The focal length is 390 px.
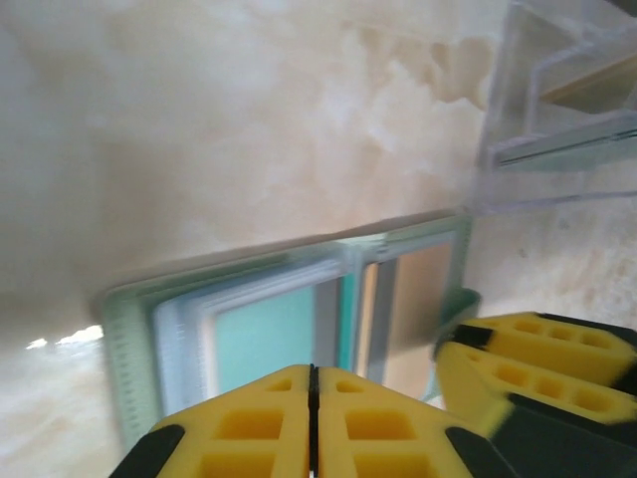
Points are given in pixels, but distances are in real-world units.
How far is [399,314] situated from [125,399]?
115 mm

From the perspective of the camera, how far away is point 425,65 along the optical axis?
0.482ft

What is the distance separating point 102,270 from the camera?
0.101m

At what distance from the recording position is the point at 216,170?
112 mm

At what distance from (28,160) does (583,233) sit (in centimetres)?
33.4

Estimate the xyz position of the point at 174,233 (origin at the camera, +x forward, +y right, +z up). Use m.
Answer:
(0.110, -0.039, 0.002)

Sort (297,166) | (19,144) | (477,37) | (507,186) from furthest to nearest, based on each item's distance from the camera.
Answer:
1. (507,186)
2. (477,37)
3. (297,166)
4. (19,144)

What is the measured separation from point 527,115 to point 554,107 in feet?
0.055

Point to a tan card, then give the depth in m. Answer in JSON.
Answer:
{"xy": [420, 289], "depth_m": 0.183}

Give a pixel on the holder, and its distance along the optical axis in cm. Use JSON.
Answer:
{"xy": [124, 339], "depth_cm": 11.0}

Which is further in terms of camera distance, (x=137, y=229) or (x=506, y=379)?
(x=506, y=379)

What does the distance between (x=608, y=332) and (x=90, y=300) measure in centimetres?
18.6

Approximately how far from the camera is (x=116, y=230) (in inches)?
3.96

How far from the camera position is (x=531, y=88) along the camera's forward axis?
19.1 centimetres

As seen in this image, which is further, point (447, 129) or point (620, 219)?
point (620, 219)

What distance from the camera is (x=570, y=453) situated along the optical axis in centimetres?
11.3

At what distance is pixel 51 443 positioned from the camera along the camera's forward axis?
0.106m

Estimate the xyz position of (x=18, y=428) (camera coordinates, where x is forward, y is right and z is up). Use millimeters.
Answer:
(100, -76, -48)

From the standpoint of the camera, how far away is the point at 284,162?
0.406ft

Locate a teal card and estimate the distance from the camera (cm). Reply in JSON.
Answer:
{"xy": [264, 339], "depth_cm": 13.6}
